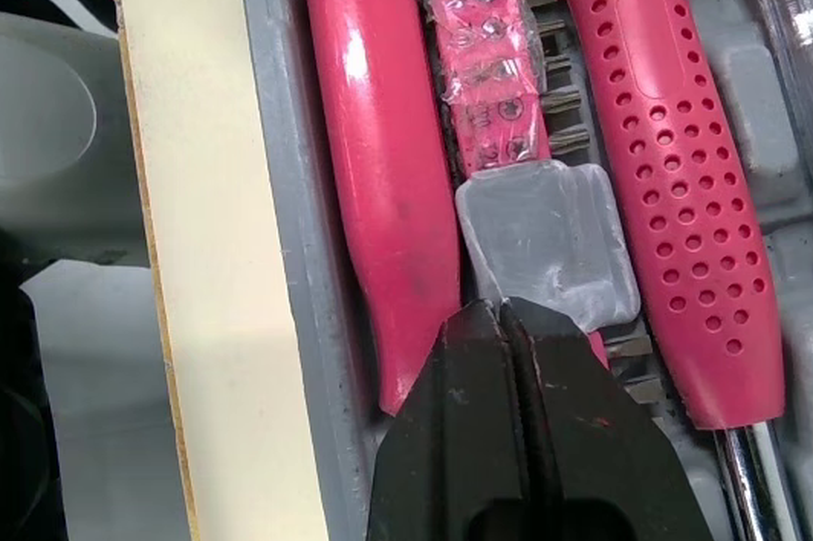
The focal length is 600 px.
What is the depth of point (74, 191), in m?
0.217
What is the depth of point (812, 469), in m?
0.092
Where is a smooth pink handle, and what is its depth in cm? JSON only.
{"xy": [375, 78], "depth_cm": 9.9}
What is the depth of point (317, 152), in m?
0.103
